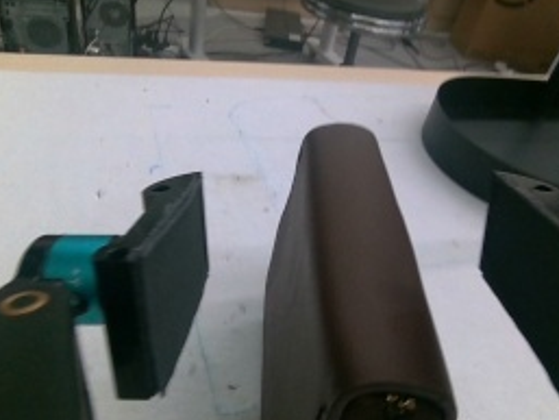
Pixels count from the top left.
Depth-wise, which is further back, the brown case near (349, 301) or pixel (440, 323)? Pixel (440, 323)
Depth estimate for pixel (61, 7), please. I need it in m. About 1.236 m
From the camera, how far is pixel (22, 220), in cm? About 21.9 cm
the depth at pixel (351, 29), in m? About 1.074 m
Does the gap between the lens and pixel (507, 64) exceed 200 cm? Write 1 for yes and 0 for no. 1
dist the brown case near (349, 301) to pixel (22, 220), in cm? About 17.6 cm
